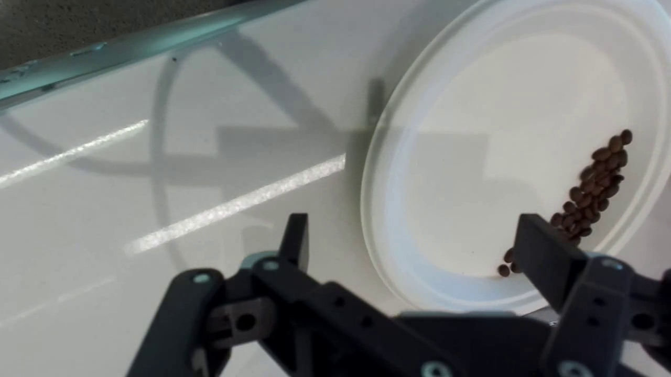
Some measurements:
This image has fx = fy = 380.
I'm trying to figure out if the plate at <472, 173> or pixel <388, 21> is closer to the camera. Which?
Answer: pixel <388, 21>
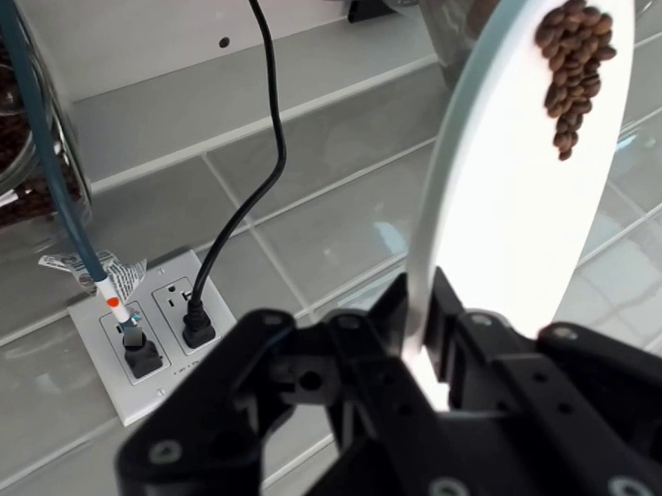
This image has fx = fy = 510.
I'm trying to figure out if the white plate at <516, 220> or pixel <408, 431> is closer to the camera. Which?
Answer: pixel <408, 431>
